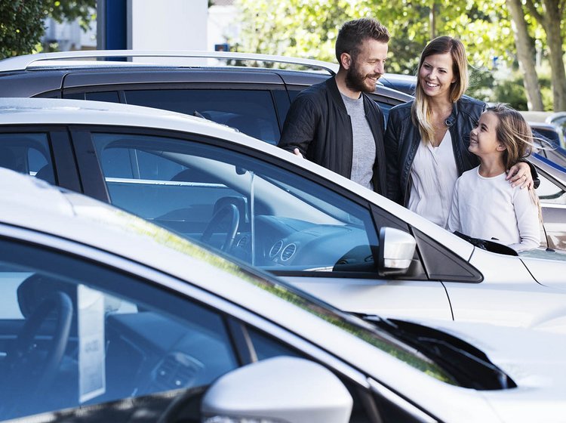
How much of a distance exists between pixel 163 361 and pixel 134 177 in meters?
1.44

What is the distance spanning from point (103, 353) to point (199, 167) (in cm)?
146

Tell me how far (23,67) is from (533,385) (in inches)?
127

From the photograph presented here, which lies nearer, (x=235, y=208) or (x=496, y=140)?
(x=235, y=208)

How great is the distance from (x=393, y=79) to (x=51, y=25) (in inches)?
1779

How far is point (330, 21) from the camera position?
39.6 m

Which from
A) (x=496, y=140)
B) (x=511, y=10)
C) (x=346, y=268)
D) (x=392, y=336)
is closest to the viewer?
(x=392, y=336)

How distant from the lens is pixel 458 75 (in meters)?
4.13

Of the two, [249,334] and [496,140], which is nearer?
[249,334]

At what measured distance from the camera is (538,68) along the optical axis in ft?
144

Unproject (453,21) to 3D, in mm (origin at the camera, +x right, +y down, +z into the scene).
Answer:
(5094, -5656, 26609)

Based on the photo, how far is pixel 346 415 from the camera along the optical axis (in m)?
1.53

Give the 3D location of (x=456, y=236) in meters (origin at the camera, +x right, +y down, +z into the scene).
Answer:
(0.63, 0.09, 3.22)

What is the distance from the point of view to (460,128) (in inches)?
162

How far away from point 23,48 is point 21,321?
32.3 ft

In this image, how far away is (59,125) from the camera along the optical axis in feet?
9.18

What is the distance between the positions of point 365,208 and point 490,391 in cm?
117

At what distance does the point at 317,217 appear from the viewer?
120 inches

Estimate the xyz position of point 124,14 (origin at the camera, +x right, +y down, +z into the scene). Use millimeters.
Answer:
(-1504, -1870, 8492)

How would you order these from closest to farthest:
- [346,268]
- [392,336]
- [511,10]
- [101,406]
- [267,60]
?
[101,406] → [392,336] → [346,268] → [267,60] → [511,10]

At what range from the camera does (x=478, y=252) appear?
3.13 m

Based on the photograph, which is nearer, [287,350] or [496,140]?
[287,350]

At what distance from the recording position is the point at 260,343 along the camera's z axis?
1646 mm
